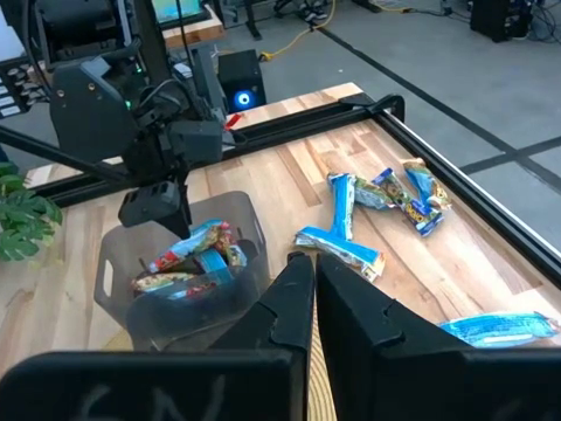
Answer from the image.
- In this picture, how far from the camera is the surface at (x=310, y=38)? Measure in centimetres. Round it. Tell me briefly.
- The surface at (x=310, y=38) appears at a camera distance of 388 centimetres.
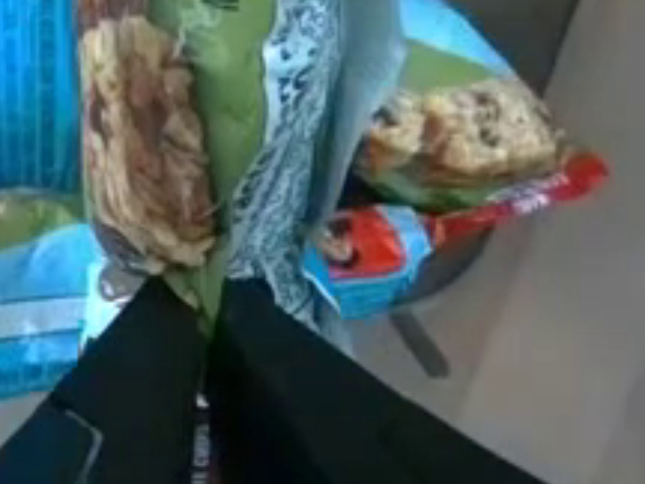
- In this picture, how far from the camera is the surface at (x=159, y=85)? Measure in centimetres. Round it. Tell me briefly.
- The surface at (x=159, y=85) appears at a camera distance of 10 centimetres.
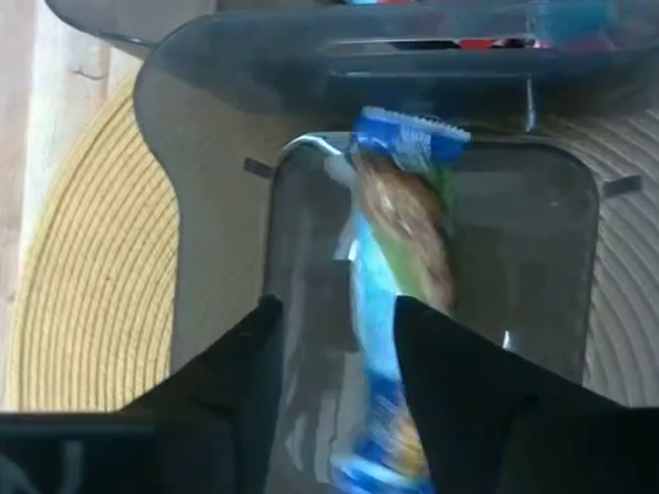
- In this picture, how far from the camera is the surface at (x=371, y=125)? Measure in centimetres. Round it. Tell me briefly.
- The surface at (x=371, y=125) appears at a camera distance of 15 centimetres.
